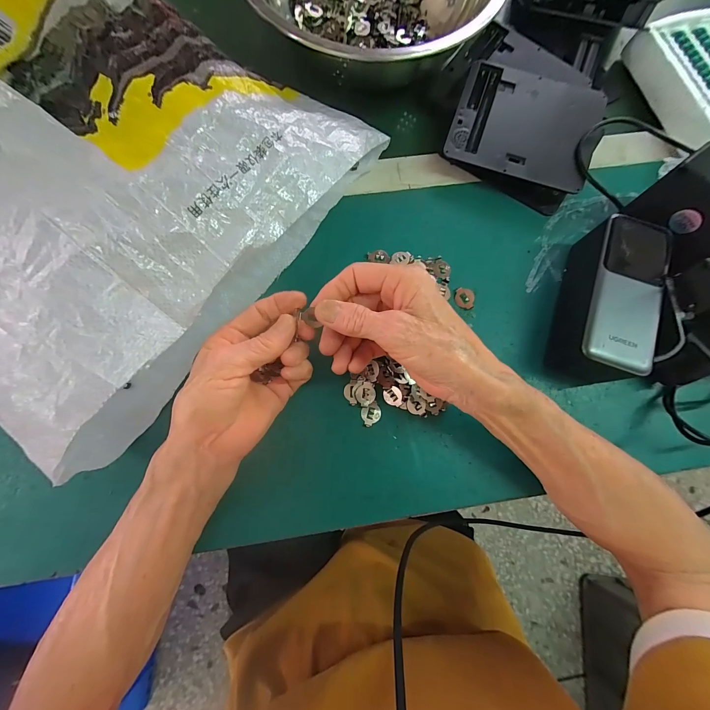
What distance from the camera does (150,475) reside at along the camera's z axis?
0.647 feet

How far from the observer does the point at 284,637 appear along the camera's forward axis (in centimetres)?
31.7

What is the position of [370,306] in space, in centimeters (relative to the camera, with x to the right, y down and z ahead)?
(1.1, -3.5, 22.8)

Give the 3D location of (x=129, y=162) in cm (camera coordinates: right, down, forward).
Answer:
(-15.6, -13.3, 21.8)

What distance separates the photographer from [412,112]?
353mm

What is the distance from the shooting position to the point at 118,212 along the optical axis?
206mm

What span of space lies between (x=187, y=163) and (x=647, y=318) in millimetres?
356

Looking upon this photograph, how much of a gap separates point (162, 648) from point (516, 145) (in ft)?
4.363

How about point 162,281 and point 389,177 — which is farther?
point 389,177

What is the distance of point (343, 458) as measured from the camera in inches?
10.39

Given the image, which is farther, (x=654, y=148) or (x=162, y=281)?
(x=654, y=148)

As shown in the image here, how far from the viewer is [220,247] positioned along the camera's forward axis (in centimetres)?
22.9

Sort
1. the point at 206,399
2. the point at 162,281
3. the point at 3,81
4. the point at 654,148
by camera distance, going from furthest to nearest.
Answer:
the point at 654,148
the point at 3,81
the point at 162,281
the point at 206,399

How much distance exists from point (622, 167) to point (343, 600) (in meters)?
0.531

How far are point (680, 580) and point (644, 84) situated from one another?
484 mm

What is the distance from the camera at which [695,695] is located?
15.2 cm

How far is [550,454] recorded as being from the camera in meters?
0.211

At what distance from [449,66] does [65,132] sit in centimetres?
36.2

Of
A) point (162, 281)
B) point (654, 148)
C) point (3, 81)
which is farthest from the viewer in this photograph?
point (654, 148)

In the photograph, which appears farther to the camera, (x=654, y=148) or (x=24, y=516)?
(x=654, y=148)

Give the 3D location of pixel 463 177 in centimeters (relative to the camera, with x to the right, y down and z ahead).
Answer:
(11.0, -18.1, 32.1)

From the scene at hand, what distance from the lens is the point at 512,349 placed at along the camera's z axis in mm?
287

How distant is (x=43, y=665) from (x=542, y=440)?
342 millimetres
